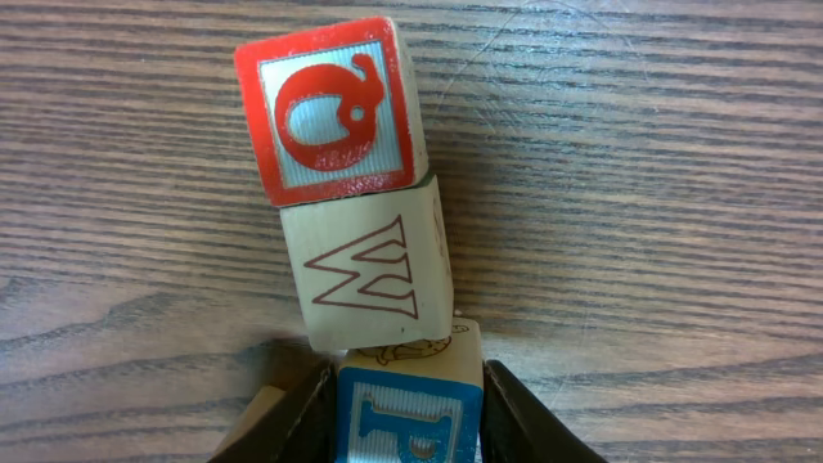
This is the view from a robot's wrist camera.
What left-right and up-down translation of the end effector aligns it with the whitish block near column 373, row 263, leaving depth alone (cm)?
Answer:
left 1 centimetre and up 3 centimetres
